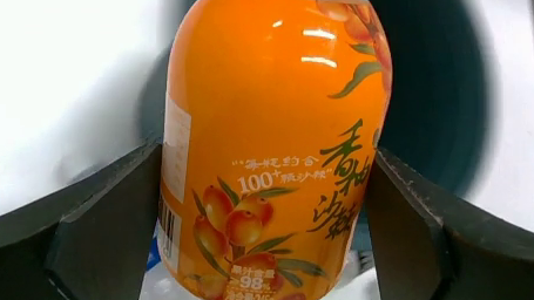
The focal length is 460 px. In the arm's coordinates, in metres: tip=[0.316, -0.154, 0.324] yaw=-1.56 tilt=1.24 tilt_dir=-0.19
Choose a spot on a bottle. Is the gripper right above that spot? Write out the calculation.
Bottle: pixel (281, 67)
Going straight down, the gripper lands at: (262, 155)
Gap right in the image ≈ -0.024 m, after correcting for the viewing angle (in raw pixels, the point is right of the landing spot)
Gap up in the image ≈ 0.009 m
Image right, in the arm's axes = (cos(yaw), sin(yaw)) = (cos(-1.56), sin(-1.56)) = (0.011, -1.000)
Image up, in the arm's axes = (-sin(yaw), cos(yaw)) = (1.000, 0.011)
Move = gap right · image right + gap up · image up = -0.024 · (0.011, -1.000) + 0.009 · (1.000, 0.011) = (0.009, 0.024) m
Goal = tip + move = (0.316, -0.154) + (0.009, 0.024) = (0.325, -0.130) m
Length of the move = √(0.009² + 0.024²) = 0.026 m
Lined up (within 0.02 m)? 0.026 ≥ 0.02, so no
